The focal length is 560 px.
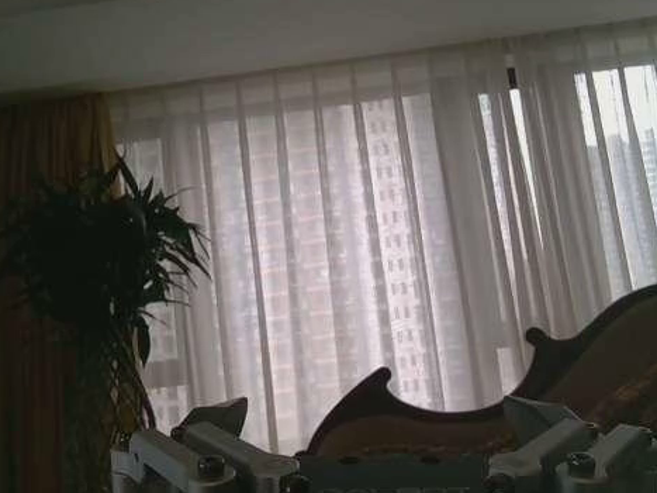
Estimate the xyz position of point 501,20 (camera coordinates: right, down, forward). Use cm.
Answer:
(74.2, -96.6, 239.6)

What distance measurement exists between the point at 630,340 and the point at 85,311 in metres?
1.86

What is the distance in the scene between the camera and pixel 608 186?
8.482ft

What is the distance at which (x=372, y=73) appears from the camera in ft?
8.99

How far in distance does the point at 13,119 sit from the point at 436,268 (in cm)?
210.1

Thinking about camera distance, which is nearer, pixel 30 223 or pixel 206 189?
pixel 30 223

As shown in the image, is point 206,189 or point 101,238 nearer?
point 101,238

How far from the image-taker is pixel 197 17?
2.12 metres

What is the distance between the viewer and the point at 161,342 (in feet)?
8.57

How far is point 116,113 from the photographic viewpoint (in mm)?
2815

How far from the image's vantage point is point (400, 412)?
74.61 inches

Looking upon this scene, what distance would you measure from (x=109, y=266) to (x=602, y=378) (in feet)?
5.63

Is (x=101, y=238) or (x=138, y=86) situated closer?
(x=101, y=238)

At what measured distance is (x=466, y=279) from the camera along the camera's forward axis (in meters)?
2.55

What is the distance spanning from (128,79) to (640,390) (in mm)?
2406

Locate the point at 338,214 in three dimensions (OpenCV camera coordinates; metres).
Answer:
(0.048, -0.148, 2.644)

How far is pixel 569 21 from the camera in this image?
2.48 m

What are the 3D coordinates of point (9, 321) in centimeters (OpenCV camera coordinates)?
(-143.8, 34.1, 251.3)

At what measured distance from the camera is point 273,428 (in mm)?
2504

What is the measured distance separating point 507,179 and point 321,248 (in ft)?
3.08

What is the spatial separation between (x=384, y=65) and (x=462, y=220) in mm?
848
